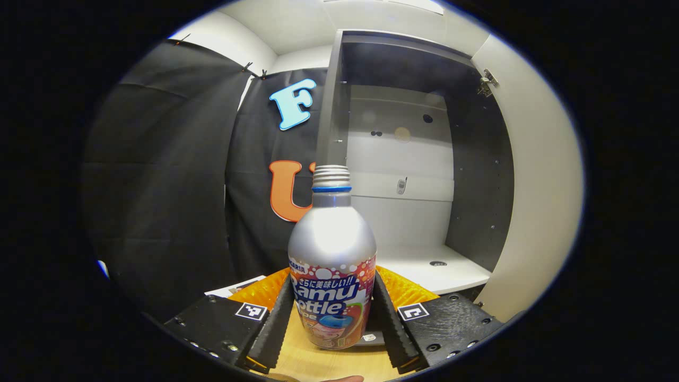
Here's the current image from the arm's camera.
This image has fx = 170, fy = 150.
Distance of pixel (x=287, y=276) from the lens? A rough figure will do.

approx. 0.11m

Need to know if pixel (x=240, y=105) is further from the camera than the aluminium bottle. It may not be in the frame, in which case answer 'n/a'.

yes

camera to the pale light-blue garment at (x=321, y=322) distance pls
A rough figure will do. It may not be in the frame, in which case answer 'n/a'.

n/a

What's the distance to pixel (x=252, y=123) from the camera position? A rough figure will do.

approx. 0.72m

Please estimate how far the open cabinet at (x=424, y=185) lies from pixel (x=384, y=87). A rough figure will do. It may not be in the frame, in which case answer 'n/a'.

approx. 0.42m

